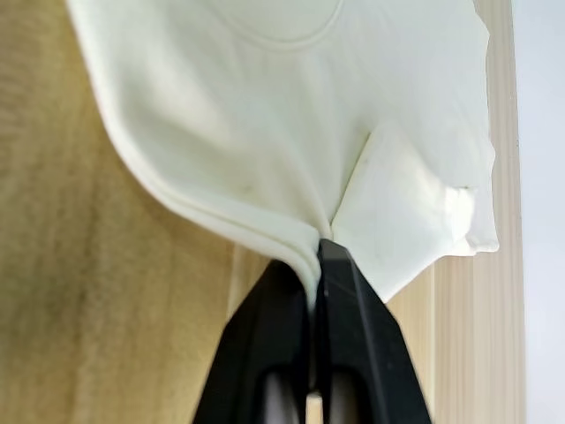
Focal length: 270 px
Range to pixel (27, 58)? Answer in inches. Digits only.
3.1
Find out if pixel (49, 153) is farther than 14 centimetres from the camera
no
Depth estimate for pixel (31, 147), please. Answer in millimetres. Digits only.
80
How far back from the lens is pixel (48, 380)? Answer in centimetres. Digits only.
8.8
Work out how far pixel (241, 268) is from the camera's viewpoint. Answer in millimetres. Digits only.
91
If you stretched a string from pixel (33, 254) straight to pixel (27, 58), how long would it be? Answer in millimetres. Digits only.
60
